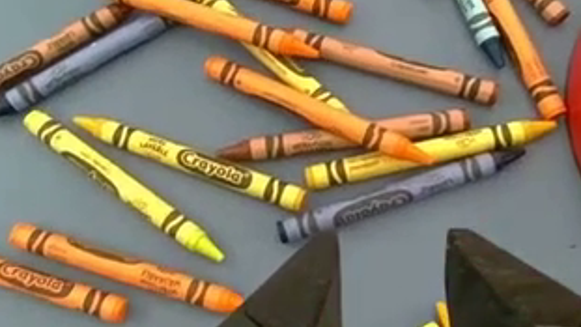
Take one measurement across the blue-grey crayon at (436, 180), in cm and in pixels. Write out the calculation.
True size: about 9.2 cm
Edges: (280, 234), (524, 151)
Size in the image = sqrt((524 - 280)^2 + (234 - 151)^2) = 258 px
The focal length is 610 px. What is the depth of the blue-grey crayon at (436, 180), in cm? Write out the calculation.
Distance = focal length * true size / size in the image = 610 * 9.2 / 258 = 21.8 cm
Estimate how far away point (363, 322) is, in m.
0.208
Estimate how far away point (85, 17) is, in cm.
23.7
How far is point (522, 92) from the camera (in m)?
0.228
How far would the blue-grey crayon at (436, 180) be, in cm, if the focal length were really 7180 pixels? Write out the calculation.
Distance = focal length * true size / size in the image = 7180 * 9.2 / 258 = 256.0 cm
